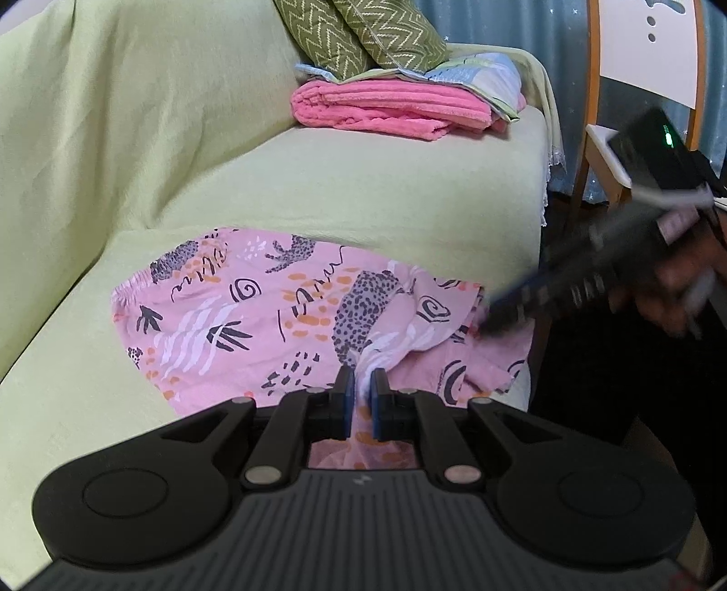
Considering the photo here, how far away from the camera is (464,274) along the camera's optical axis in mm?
292

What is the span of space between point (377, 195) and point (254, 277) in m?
0.199

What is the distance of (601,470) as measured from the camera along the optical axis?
5.4 cm

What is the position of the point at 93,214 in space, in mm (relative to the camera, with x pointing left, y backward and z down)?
(436, -405, -144)

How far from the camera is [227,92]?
1.629 feet

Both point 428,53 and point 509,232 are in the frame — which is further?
point 428,53

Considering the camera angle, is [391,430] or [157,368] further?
[157,368]

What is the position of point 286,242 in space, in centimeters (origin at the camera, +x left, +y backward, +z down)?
(7.4, -32.2, -6.0)

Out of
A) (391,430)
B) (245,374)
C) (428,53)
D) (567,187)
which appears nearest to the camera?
(391,430)

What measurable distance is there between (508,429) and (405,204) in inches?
13.64

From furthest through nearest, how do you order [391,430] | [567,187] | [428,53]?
1. [567,187]
2. [428,53]
3. [391,430]

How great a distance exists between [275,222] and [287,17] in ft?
1.778

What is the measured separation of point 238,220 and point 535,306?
379 mm

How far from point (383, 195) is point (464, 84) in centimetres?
30.1

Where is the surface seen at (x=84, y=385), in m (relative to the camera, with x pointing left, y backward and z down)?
(0.284, -0.251, 0.083)

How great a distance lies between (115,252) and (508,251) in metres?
0.557

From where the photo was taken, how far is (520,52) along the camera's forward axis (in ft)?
2.370

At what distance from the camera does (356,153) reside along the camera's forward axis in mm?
519

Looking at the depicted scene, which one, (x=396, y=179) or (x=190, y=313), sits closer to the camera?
(x=190, y=313)

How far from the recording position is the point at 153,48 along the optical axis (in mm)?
348

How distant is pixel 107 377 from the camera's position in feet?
0.835

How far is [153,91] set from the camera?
15.31 inches

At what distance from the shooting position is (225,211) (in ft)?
1.449
